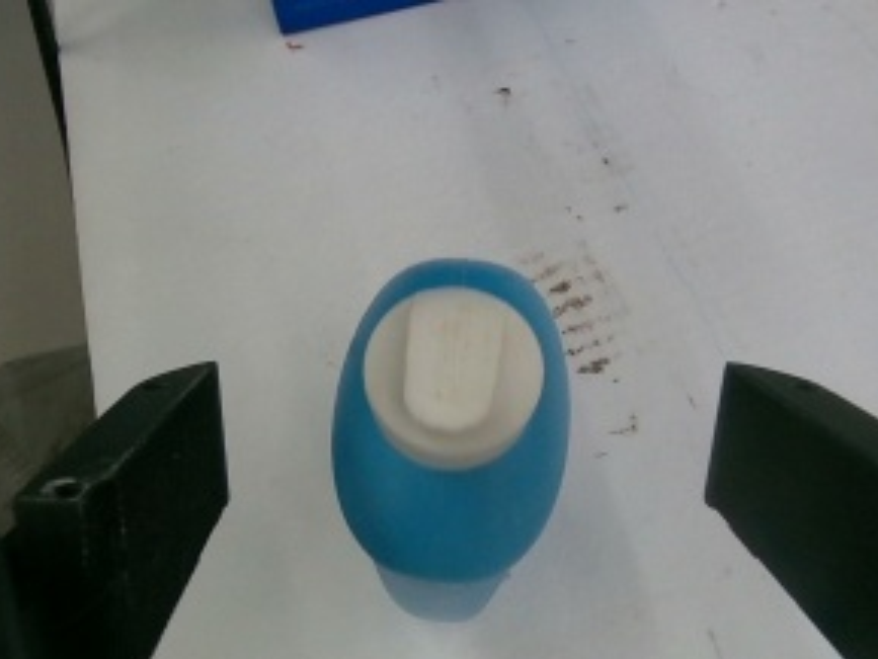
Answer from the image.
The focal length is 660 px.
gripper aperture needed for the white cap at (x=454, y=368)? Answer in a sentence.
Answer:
The true width of the white cap at (x=454, y=368) is 3.3 centimetres.
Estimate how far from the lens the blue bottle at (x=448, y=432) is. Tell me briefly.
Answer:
The depth at the blue bottle at (x=448, y=432) is 11.8 centimetres.
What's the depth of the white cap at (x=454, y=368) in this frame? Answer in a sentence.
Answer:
In camera coordinates, the white cap at (x=454, y=368) has a depth of 12.1 centimetres.
